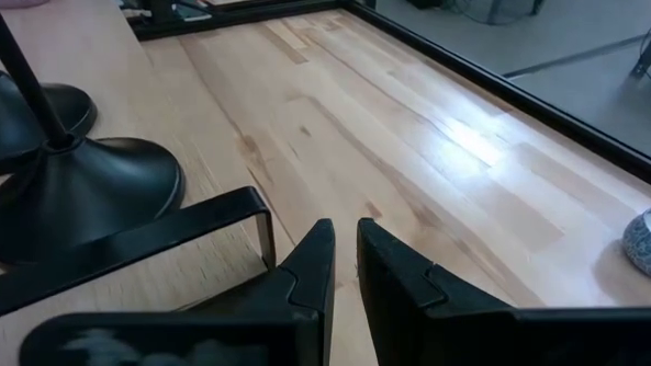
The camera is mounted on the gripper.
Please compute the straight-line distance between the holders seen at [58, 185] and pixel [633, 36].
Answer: My estimate is 4.026 m.
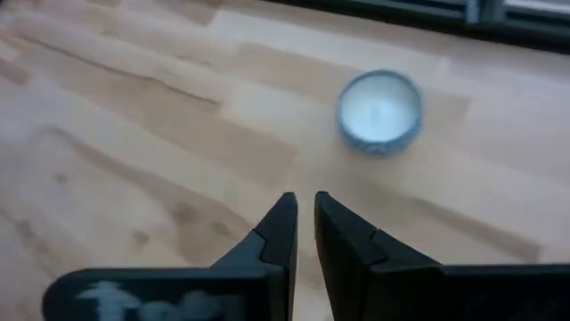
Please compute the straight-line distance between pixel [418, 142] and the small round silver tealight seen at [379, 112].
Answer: My estimate is 0.046 m.
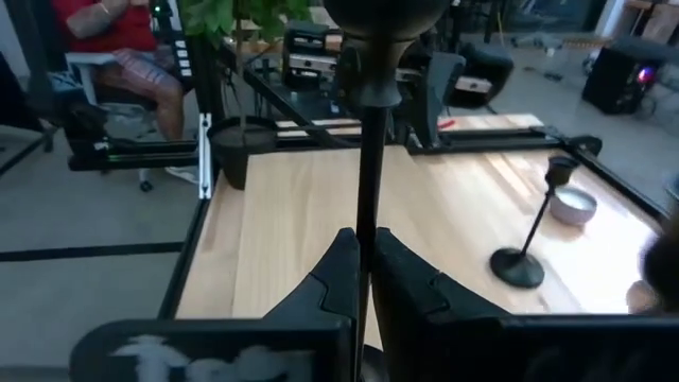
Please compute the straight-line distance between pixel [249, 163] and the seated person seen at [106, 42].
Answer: My estimate is 1.832 m.
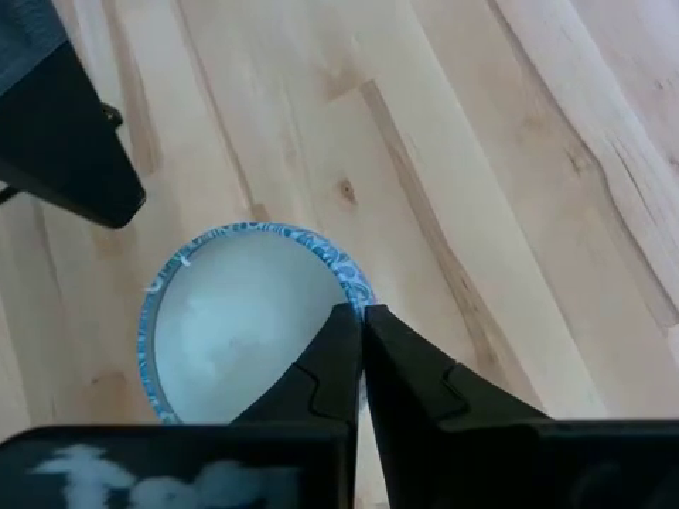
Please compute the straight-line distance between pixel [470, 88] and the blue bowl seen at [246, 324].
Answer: My estimate is 0.254 m.
